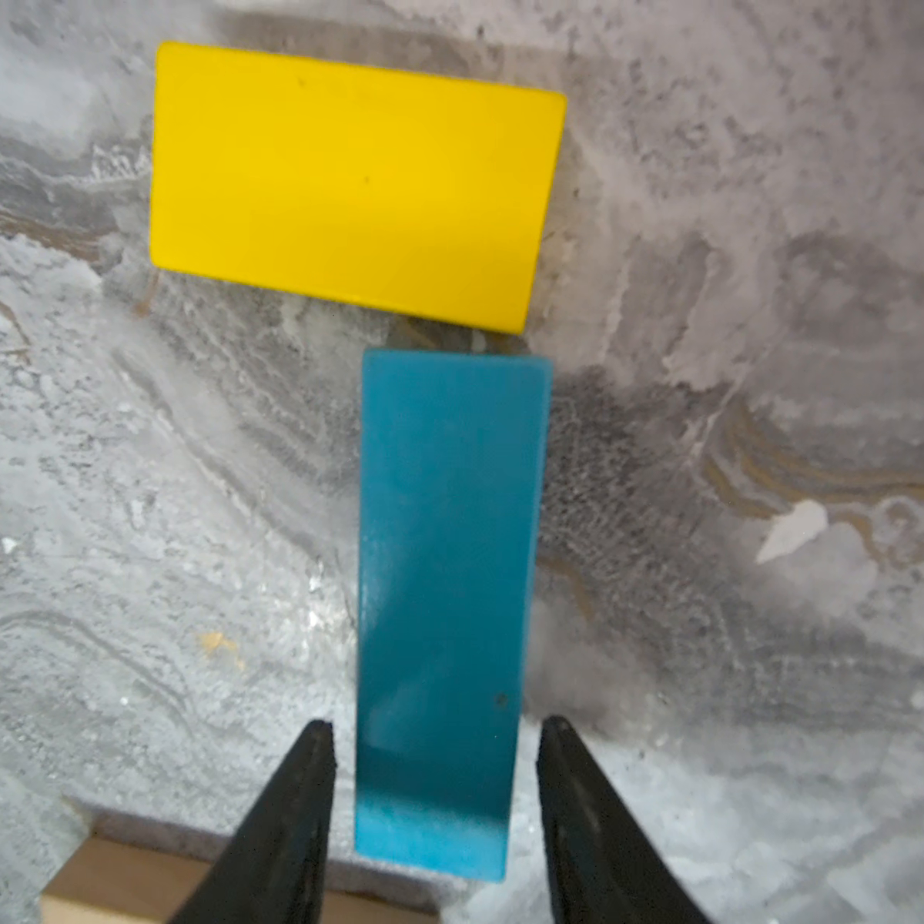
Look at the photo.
**what's the side-to-side gap from the fingers to the yellow block at (355, 185)**
Lining my fingers up with the yellow block at (355, 185) takes a sideways move of 1.3cm to the left.

**What's the along-axis gap between the gripper tips and the yellow block at (355, 185)?**
Along the tool axis, the yellow block at (355, 185) sits beyond the tool tip by 2.0cm.

